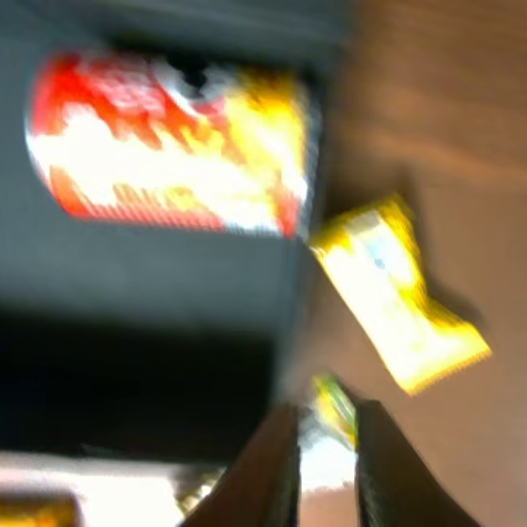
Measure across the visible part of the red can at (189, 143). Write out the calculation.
True size ≈ 10.3 cm
Edge pixels: (29, 129), (307, 155)
Size in pixels = sqrt((307 - 29)^2 + (155 - 129)^2) = 279 px
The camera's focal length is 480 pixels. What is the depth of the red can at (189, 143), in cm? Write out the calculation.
Depth = focal length * true size / size in pixels = 480 * 10.3 / 279 = 17.7 cm
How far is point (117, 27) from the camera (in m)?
0.186
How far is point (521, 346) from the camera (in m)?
0.292
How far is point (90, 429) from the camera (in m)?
0.219
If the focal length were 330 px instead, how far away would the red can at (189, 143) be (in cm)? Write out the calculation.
Depth = focal length * true size / size in pixels = 330 * 10.3 / 279 = 12.2 cm
